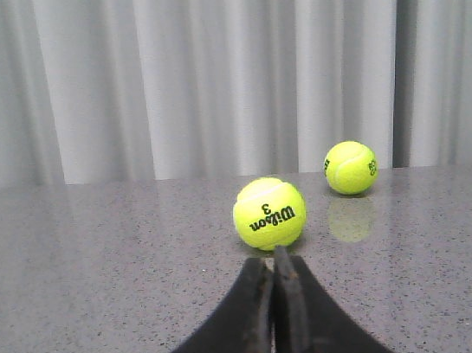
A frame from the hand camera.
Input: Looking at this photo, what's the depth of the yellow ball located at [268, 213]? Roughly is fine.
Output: Around 37 cm.
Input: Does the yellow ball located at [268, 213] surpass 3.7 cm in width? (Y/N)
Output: Y.
